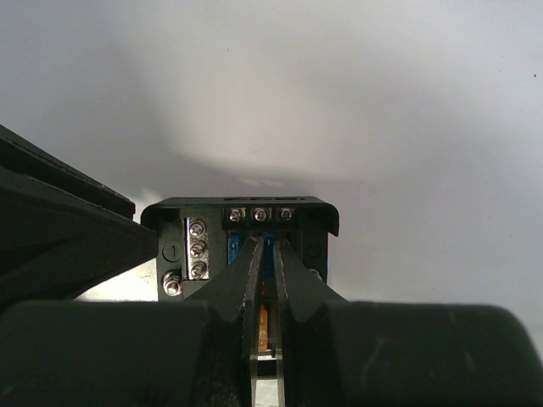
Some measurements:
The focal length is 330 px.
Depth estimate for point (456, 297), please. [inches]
Close to 7.7 inches.
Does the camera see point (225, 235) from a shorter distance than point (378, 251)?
yes
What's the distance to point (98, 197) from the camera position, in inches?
5.5 inches from the camera.
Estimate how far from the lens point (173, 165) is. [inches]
Close to 6.9 inches.
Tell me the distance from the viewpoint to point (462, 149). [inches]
Maybe 7.2 inches.
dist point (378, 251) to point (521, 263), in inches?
My estimate is 3.5 inches.
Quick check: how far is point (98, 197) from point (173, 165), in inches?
Close to 1.8 inches.
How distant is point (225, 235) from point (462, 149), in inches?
About 5.4 inches apart.
